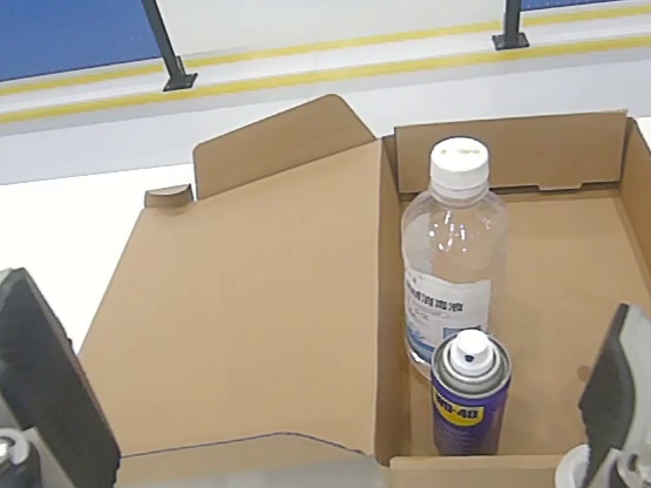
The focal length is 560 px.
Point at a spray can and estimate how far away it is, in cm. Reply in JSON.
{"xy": [472, 384], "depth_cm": 29.7}
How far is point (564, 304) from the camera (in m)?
0.437
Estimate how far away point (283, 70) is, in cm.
242.3
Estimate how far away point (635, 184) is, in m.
0.472
